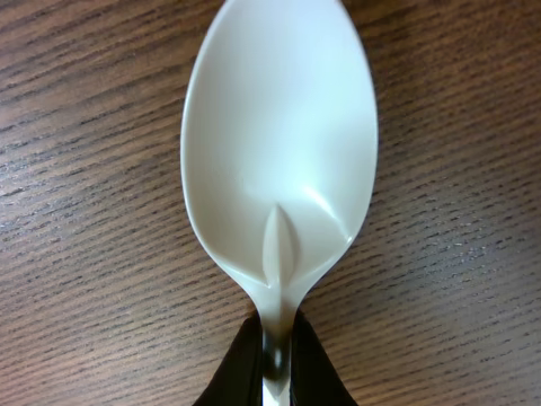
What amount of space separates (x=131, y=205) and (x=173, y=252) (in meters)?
0.015

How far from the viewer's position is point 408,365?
0.101 metres

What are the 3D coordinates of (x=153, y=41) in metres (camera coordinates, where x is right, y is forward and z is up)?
(-0.023, 0.072, 0.032)

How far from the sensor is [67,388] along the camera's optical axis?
0.104 metres

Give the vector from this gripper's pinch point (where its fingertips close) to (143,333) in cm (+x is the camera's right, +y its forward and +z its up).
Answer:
(-3.5, 0.2, 0.0)

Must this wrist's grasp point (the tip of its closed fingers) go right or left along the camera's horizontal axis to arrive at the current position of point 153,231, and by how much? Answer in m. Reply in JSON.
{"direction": "left", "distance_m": 0.029}

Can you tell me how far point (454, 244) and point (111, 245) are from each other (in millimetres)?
83

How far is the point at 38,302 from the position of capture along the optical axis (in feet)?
0.308

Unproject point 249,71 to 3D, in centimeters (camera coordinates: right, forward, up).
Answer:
(-0.4, 7.3, 2.6)

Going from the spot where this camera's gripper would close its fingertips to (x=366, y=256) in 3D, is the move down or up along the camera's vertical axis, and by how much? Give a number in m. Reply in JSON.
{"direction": "up", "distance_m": 0.021}

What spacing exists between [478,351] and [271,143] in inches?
3.19

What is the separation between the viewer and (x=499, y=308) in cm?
9.4

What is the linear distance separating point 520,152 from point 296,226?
2.05 inches

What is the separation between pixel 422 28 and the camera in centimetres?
7.1

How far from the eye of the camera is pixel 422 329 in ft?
0.317

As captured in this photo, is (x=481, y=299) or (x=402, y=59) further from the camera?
(x=481, y=299)

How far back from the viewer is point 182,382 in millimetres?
103

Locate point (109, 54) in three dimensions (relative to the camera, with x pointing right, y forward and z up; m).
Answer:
(-0.032, 0.073, 0.030)

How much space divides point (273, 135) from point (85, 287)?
0.200 ft

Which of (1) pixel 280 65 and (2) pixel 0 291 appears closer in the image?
(1) pixel 280 65

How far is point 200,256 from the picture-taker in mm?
89

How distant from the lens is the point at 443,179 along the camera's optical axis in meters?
0.082

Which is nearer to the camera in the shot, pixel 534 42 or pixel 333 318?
pixel 534 42

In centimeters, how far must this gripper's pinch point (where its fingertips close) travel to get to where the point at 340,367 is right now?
2.2

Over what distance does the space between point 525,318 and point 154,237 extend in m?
0.098
